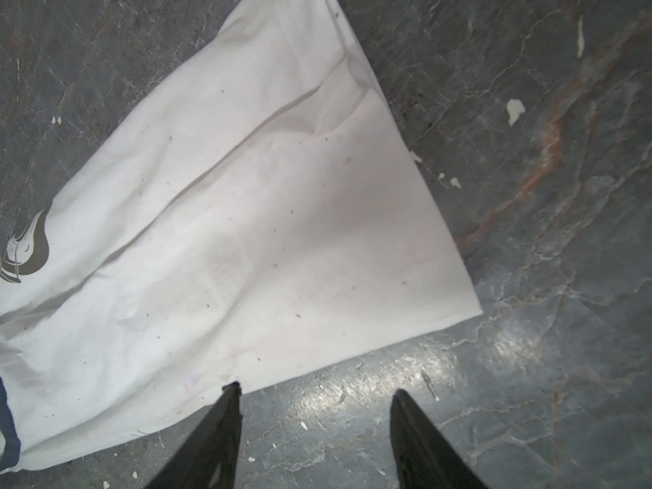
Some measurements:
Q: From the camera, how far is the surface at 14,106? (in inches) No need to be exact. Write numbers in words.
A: Nine inches
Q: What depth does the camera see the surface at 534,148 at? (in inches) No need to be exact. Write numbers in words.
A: Five inches
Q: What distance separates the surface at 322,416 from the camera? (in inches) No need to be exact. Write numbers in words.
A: Seven inches
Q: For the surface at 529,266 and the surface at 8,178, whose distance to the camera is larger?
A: The surface at 8,178
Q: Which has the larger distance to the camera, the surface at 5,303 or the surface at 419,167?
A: The surface at 5,303
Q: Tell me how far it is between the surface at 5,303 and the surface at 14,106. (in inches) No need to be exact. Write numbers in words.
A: Seven inches
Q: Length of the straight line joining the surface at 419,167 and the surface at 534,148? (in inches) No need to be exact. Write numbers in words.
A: Two inches
